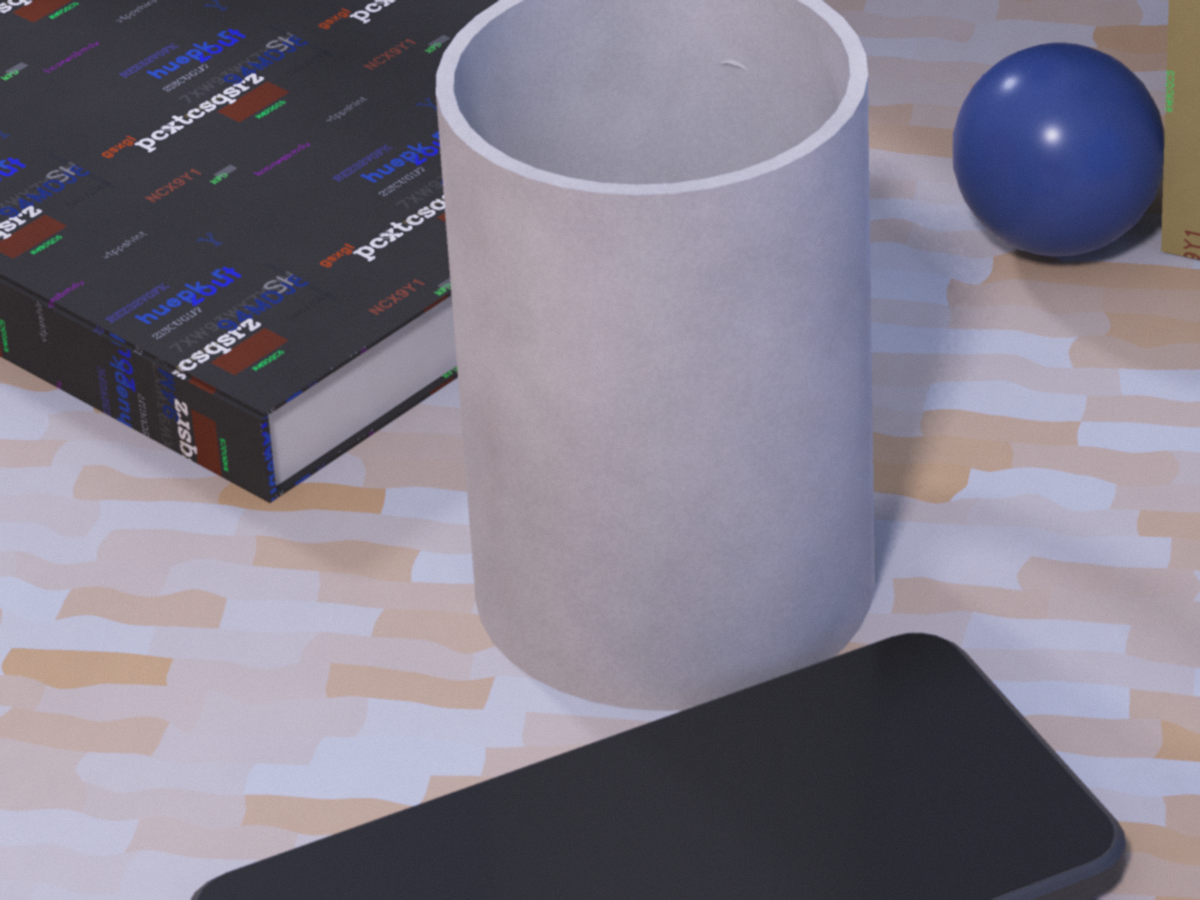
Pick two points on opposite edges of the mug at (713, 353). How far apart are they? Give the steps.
Real size: about 7.3 cm
Edges: (457, 357), (871, 351)
Size in pixels = sqrt((871 - 457)^2 + (357 - 351)^2) = 414 px
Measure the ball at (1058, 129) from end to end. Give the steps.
Real size: about 4.2 cm
Edges: (1058, 43), (1058, 256)
Size in pixels = 256 - 43 = 213 px
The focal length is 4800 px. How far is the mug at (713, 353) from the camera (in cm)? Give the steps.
Distance from the camera = focal length * real size / size in pixels = 4800 * 7.3 / 414 = 84.6 cm
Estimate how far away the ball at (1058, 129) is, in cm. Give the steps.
Distance from the camera = focal length * real size / size in pixels = 4800 * 4.2 / 213 = 94.6 cm
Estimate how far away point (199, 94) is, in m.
0.995
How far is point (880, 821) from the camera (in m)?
0.823
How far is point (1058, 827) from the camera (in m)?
0.820
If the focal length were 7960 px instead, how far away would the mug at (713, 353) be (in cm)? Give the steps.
Distance from the camera = focal length * real size / size in pixels = 7960 * 7.3 / 414 = 140.4 cm
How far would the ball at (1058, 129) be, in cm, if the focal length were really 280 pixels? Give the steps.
Distance from the camera = focal length * real size / size in pixels = 280 * 4.2 / 213 = 5.5 cm
